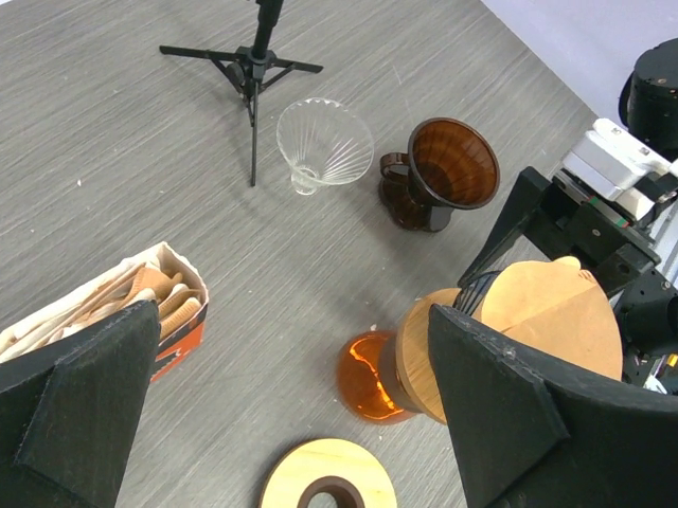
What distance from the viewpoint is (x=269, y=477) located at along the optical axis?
37.3 cm

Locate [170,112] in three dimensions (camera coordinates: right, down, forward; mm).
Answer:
(-180, -151, 474)

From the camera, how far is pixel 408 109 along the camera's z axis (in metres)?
0.593

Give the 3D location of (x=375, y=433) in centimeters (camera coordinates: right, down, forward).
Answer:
(3.4, 17.1, 43.9)

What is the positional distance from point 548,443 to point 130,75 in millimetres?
519

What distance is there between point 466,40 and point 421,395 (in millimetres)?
559

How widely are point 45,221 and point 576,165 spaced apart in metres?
0.431

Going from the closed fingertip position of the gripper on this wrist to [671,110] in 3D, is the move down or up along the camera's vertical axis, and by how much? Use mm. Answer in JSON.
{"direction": "up", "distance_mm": 113}

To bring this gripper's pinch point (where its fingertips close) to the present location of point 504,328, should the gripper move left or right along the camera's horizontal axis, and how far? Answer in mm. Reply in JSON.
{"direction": "right", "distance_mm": 106}

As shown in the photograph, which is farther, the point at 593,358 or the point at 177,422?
the point at 177,422

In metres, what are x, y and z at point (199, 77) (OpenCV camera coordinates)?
(-0.156, -0.197, 0.500)

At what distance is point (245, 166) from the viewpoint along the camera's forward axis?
484mm

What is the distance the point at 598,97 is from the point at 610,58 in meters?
0.054

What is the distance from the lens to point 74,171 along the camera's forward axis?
417 mm

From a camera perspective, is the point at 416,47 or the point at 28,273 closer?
the point at 28,273

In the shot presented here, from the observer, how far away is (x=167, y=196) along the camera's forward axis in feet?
1.452

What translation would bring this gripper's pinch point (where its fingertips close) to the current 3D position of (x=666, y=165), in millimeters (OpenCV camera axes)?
(204, -70, 132)

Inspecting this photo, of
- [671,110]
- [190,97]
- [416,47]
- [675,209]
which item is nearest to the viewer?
[671,110]

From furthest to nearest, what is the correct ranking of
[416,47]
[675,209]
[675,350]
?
[675,209], [416,47], [675,350]

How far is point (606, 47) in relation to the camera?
0.682 m

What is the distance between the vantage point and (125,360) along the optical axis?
0.116m

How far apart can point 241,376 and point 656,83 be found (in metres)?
0.384

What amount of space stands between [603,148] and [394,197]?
0.250 m

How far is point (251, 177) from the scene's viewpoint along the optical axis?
48.3cm

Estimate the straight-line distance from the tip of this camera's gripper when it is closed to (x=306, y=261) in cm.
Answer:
32.4

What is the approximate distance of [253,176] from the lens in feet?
1.550

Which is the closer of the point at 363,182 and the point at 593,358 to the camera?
the point at 593,358
